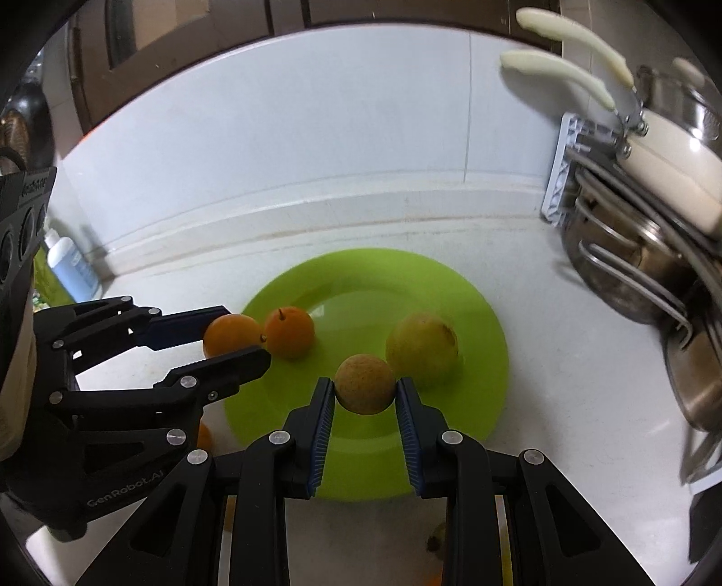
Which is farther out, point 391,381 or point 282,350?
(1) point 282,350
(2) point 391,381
1
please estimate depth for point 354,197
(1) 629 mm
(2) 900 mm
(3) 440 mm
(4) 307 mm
4
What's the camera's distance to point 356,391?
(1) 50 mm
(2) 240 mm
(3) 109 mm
3
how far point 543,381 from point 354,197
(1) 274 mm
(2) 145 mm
1
